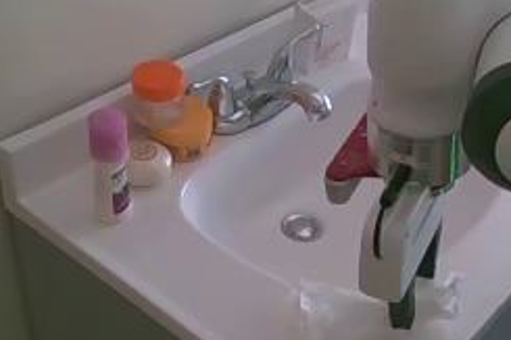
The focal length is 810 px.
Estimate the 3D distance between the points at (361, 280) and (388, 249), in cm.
4.2
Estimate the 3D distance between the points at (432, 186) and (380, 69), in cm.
10.6
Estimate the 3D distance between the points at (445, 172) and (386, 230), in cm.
6.8
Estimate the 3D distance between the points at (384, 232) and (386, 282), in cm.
4.7
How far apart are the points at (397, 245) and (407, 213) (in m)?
0.026
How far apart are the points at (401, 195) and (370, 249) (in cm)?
4.9
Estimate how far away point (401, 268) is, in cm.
62.9
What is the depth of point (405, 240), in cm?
62.0
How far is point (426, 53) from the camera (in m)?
0.565
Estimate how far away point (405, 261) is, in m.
0.635
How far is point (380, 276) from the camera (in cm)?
63.6
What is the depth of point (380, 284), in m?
0.640
